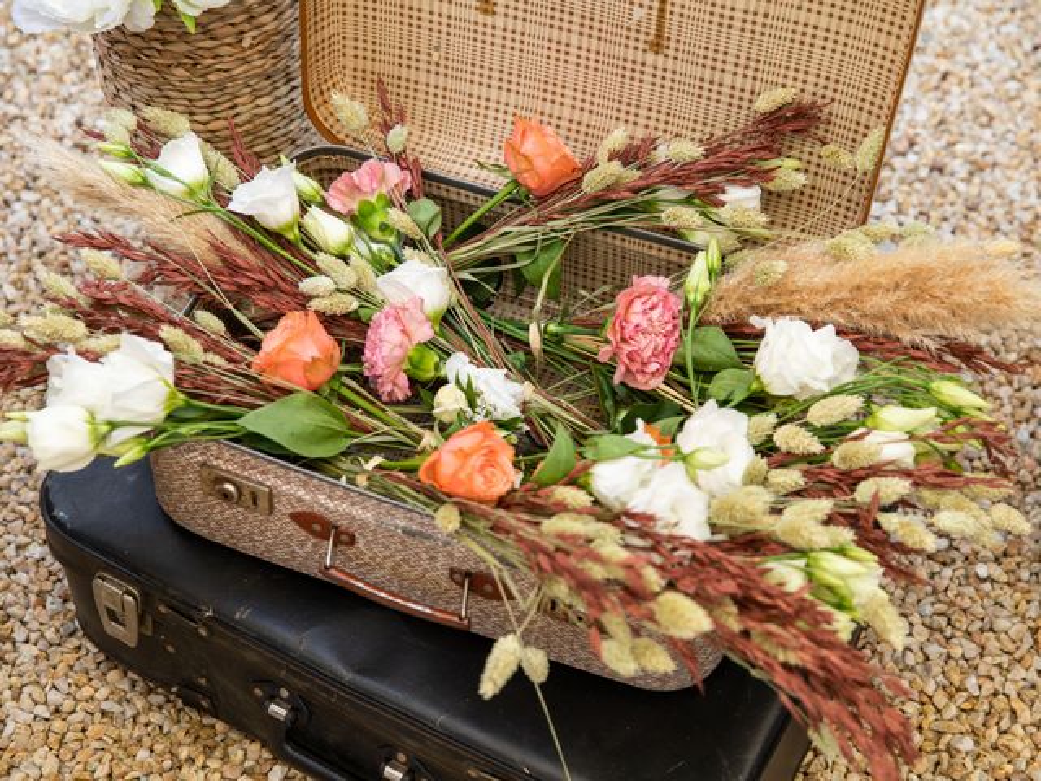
What's the straight distance from the feathery dried plume at (888, 292) over to the spot at (459, 337)? (Unit: mm)
Answer:
Approx. 271 mm
Looking at this photo, what's the depth of the dried pampas grass at (134, 204)? (Unit: mm)
Answer:
Approx. 1150 mm
I wonder if the spot at (241, 41) is further away from the camera than the cluster of white flowers at (101, 402). Answer yes or no.
Answer:
Yes
Quick one: depth of the feathery dried plume at (888, 292)? (Unit: mm)
Answer:
Approx. 1081 mm
